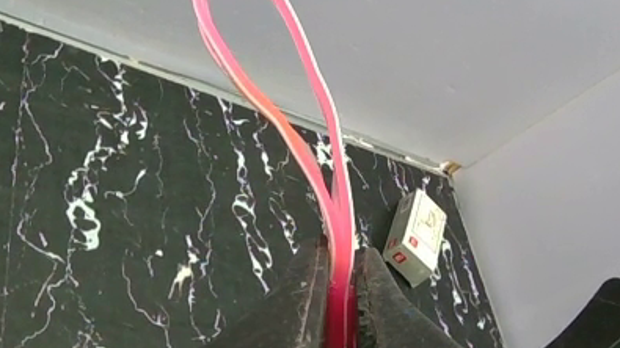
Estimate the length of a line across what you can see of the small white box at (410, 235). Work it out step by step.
Physical size ≈ 6.2 cm
Opposite edges: (391, 230), (440, 245)
Apparent size = √((440 - 391)² + (245 - 230)²) = 51 px
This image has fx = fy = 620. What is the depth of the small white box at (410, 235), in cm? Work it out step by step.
Distance = focal length × physical size / apparent size = 620 × 6.2 / 51 = 75.4 cm
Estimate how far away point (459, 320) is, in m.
0.74
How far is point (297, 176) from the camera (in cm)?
67.2
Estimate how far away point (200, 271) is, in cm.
51.6
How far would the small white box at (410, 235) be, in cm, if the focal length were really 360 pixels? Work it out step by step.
Distance = focal length × physical size / apparent size = 360 × 6.2 / 51 = 43.8 cm
